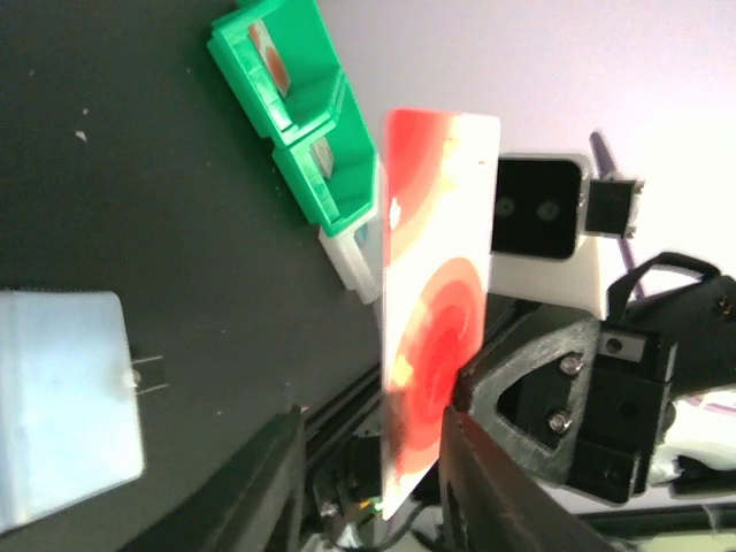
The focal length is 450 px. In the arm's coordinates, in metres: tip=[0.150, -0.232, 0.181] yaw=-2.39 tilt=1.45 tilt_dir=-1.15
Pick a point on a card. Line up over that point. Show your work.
Card: pixel (441, 154)
Spot straight below the gripper: (372, 435)
Gap right in the picture: about -0.038 m, after correcting for the viewing angle (in raw pixels, the point is right of the landing spot)
Gap up in the picture: about 0.037 m
Picture right, in the arm's axes = (cos(yaw), sin(yaw)) = (cos(-2.39), sin(-2.39)) = (-0.731, -0.683)
Picture up, in the arm's axes = (-sin(yaw), cos(yaw)) = (0.683, -0.731)
Move = gap right * picture right + gap up * picture up = -0.038 * (-0.731, -0.683) + 0.037 * (0.683, -0.731) = (0.053, -0.001) m
New position = tip + move = (0.150, -0.232) + (0.053, -0.001) = (0.203, -0.233) m
Length of the move = sqrt(0.053^2 + (-0.001)^2) = 0.053 m
Lined up before the move (within 0.02 m)? 0.053 >= 0.02, so no
